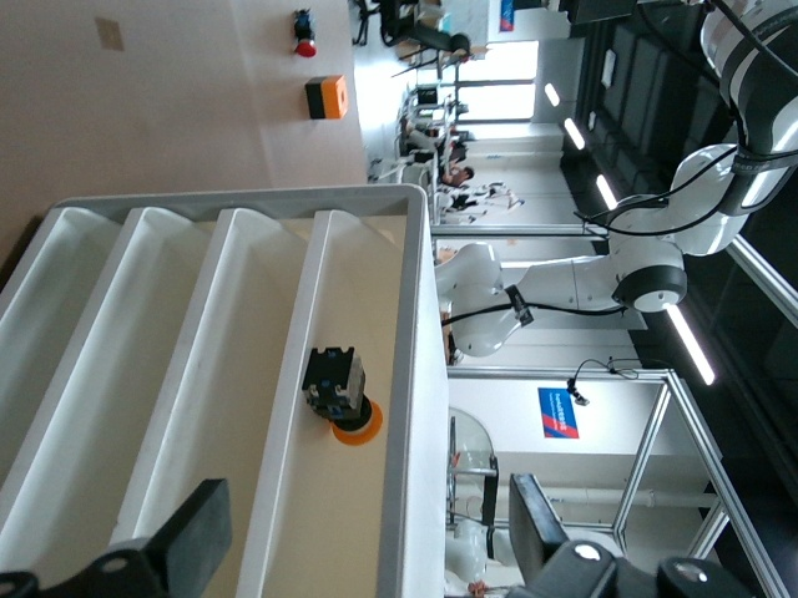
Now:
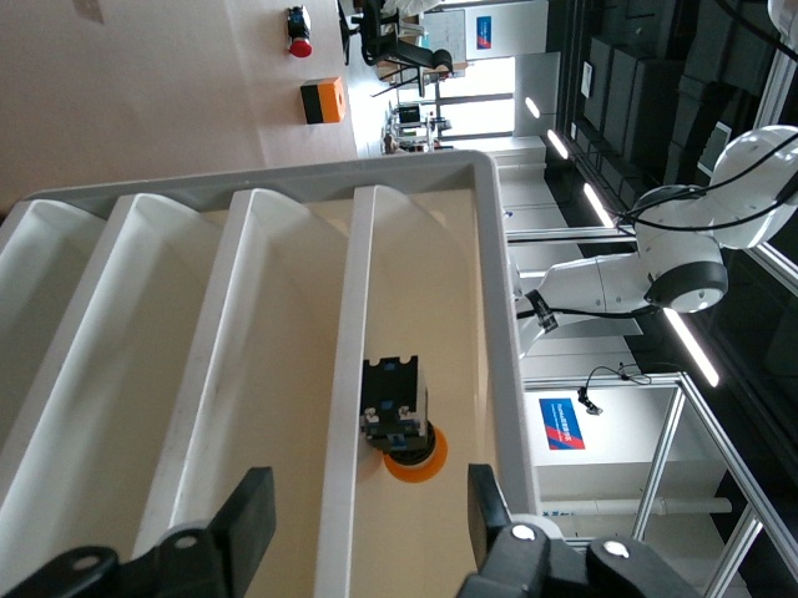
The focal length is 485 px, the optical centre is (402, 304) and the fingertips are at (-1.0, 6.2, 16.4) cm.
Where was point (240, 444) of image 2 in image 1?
[217, 403]
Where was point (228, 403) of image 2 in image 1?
[209, 373]
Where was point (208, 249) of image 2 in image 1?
[201, 251]
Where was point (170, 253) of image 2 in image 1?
[171, 252]
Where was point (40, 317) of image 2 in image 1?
[68, 299]
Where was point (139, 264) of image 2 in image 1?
[145, 262]
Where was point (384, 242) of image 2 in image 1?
[342, 252]
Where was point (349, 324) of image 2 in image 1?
[298, 321]
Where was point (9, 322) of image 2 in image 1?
[45, 302]
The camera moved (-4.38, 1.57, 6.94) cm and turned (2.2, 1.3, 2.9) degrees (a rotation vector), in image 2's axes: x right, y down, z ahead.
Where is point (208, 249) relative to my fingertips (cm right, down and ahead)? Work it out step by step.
Same point in image 1: (201, 251)
Lens distortion: small
Corrected for the turn = (201, 251) rotated by (-2.2, -1.3, -2.9) degrees = (187, 280)
Disparity in y = 280 − 249 = 31 px
Pixels from centre = 280 − 304 = -24 px
Depth = (focal length × move down − pixels from centre × move ahead) / disparity = (485 × 1.57 − (-24) × 6.94) / 31 = (761.45 − (-166.56)) / 31 = 928.01 / 31 = 29.9 cm
Right of the camera = (x − centre x) × depth / focal length = (208 − 402) × 29.9 / 485 = -12.0 cm
Down from the camera = (y − centre y) × depth / focal length = (249 − 304) × 29.9 / 485 = -3.4 cm
Offset = (right, down, depth) − fingertips = (-12.0, -3.4, 29.9) − (-1.0, 6.2, 16.4) = (-11.0, -9.6, 13.5) cm
If I closed now, would that point be between the fingertips? no
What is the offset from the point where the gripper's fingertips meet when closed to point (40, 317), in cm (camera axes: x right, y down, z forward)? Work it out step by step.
Same point in image 1: (68, 299)
Lens distortion: small, but the parallax is too slight for a reliable depth
Depth ≈ 27.6 cm
Right of the camera ≈ -20.9 cm
Down from the camera ≈ 0.7 cm
Offset = (right, down, depth) − fingertips = (-20.9, 0.7, 27.6) − (-1.0, 6.2, 16.4) = (-19.9, -5.5, 11.2) cm
If I closed now, would that point be between the fingertips? no
